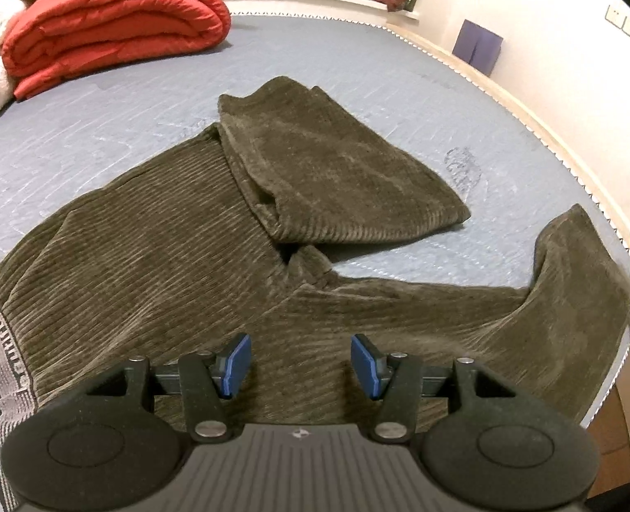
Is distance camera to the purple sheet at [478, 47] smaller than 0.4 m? nope
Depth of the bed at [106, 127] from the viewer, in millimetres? The bed at [106, 127] sits about 352 mm away.
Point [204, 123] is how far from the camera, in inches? Around 15.0 in.
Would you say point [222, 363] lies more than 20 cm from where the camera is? nope
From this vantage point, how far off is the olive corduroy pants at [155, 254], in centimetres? 23.9 cm or so.
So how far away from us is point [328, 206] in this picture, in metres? About 0.278 m.
